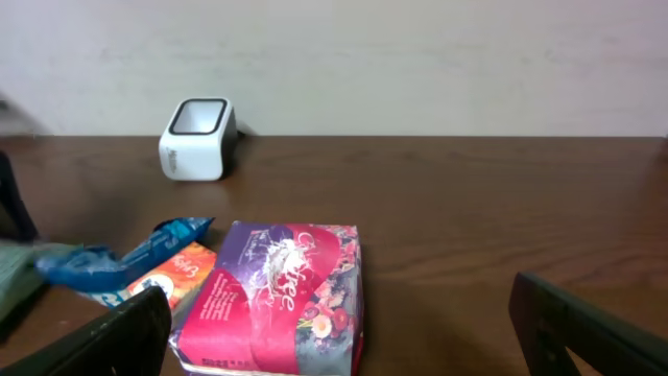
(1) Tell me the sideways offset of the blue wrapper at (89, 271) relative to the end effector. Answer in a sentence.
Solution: To line the gripper up with the blue wrapper, it needs to move 19.7 centimetres left.
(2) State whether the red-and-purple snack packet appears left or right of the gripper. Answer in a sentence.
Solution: To bring the tool in line with the red-and-purple snack packet, nudge it left.
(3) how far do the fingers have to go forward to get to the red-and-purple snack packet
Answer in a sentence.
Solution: The approach depth from the fingertips to the red-and-purple snack packet is about 9.0 centimetres.
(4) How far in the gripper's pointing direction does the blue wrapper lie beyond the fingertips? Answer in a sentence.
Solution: The axial distance from the jaws to the blue wrapper is 14.6 centimetres.
